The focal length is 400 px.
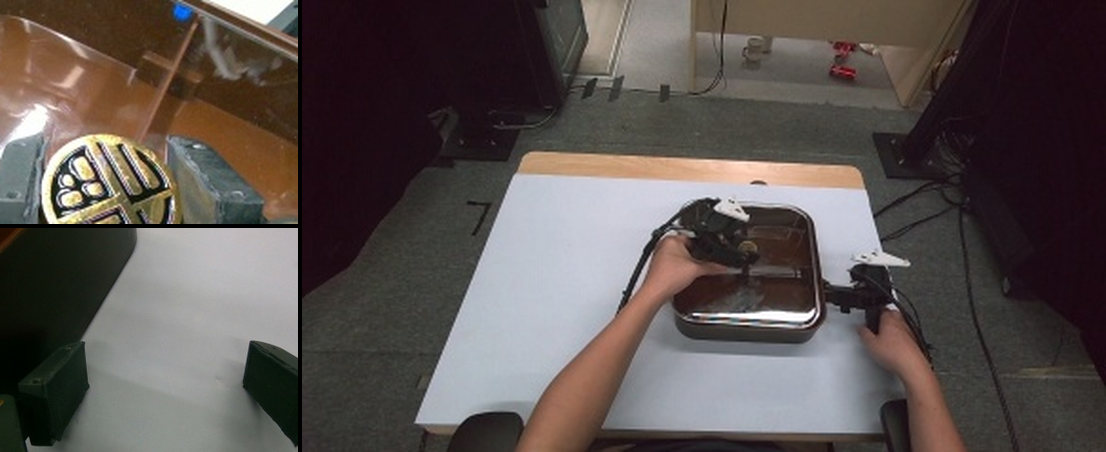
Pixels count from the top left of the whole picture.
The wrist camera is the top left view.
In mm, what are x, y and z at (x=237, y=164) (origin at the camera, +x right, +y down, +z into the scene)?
(45, 28, 220)

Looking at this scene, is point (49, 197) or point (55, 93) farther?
point (55, 93)

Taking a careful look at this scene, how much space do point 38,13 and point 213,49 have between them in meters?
0.10

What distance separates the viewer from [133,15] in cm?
21.4

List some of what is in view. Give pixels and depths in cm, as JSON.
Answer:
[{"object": "gold knob", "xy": [111, 215], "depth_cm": 8.9}]

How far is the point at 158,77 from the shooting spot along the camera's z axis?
0.23 meters

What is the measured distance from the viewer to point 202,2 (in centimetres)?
19.8

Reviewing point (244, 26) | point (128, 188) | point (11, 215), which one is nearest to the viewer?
point (11, 215)

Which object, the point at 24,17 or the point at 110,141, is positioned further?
the point at 24,17

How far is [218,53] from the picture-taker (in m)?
0.21

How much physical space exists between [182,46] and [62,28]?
2.85 inches

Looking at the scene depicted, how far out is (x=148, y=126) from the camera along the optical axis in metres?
0.21

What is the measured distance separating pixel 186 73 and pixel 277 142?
0.06m

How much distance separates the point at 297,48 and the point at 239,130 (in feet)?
0.18

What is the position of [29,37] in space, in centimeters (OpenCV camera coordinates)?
(-7.1, -4.5, 23.1)

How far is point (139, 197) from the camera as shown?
0.305ft

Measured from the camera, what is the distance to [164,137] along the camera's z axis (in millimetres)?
217

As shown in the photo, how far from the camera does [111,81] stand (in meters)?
0.23
